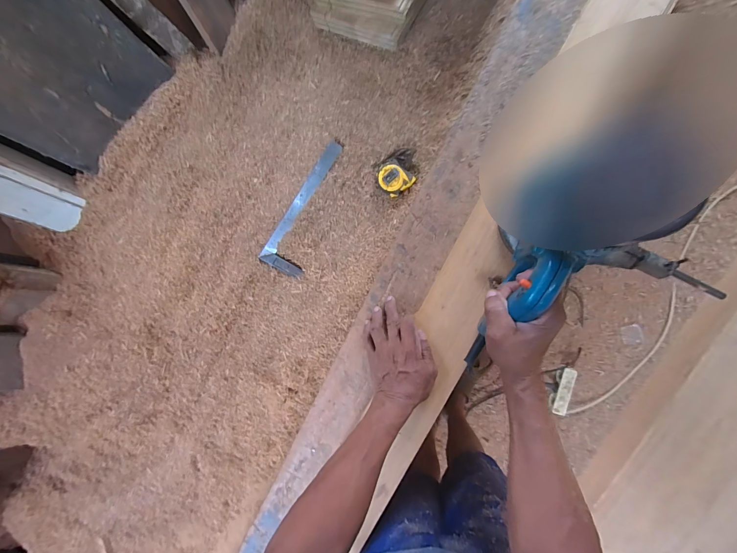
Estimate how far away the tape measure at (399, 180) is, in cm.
68.0
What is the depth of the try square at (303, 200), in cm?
71.2
